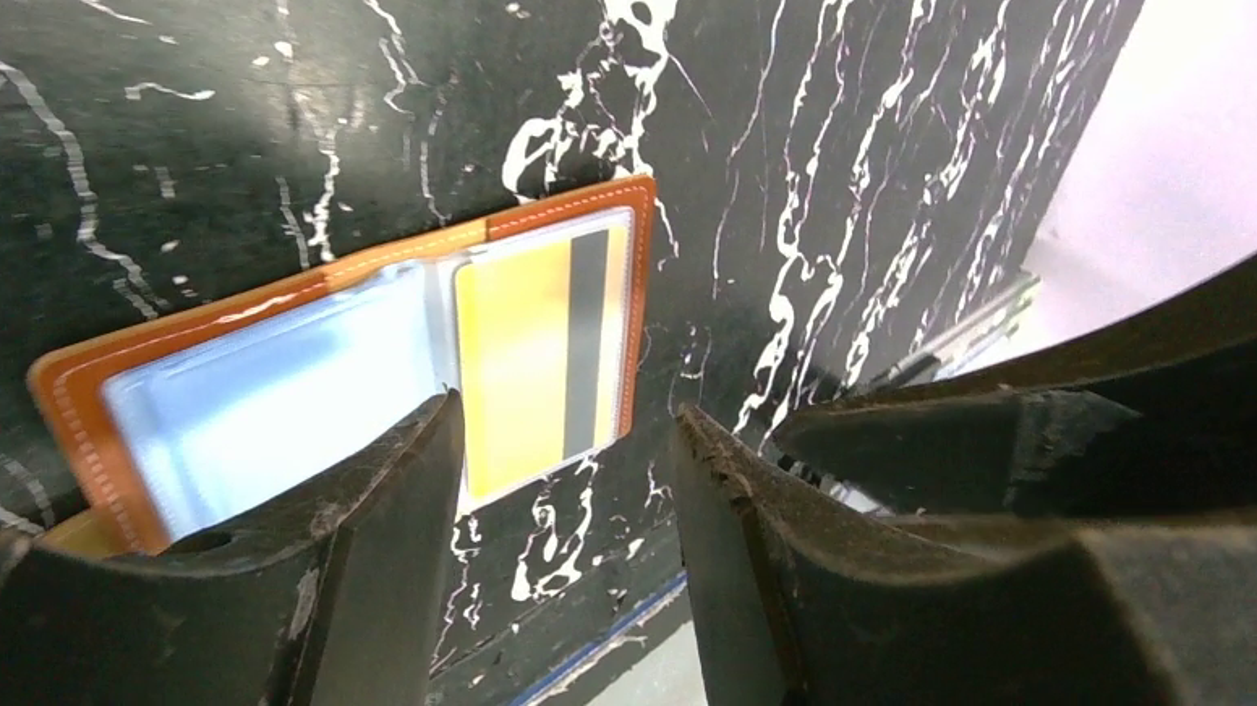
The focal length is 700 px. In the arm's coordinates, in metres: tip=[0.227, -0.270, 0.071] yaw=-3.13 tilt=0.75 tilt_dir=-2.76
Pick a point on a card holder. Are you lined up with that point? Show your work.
Card holder: pixel (153, 454)
Where the gripper would land if lowered vertically: (436, 308)
Error right in the image ~ -0.070 m
Error up in the image ~ -0.006 m
Image right, in the arm's axes = (cos(yaw), sin(yaw)) = (cos(-3.13), sin(-3.13)) = (-1.000, -0.012)
Image up, in the arm's axes = (-sin(yaw), cos(yaw)) = (0.012, -1.000)
Move = error right * image right + error up * image up = -0.070 * (-1.000, -0.012) + (-0.006) * (0.012, -1.000) = (0.070, 0.007) m
Target = tip + move = (0.227, -0.270) + (0.070, 0.007) = (0.297, -0.263) m
Length of the move = sqrt(0.070**2 + 0.007**2) = 0.070 m
Lined up (within 0.02 m)? 0.070 >= 0.02, so no
